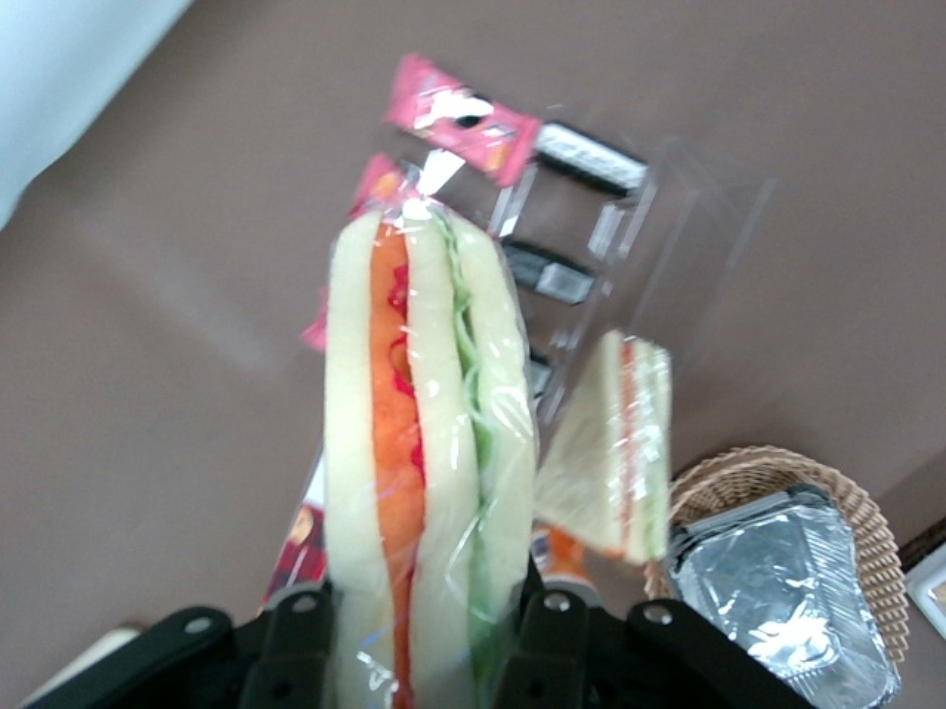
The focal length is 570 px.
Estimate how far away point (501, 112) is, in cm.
45.1
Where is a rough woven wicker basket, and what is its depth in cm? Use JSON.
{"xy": [741, 476], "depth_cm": 52.8}
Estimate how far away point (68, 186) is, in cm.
54.6
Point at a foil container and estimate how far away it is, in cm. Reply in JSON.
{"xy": [766, 569], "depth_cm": 53.1}
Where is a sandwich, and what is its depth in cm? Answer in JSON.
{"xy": [432, 443], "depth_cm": 13.0}
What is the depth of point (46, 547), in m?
0.637
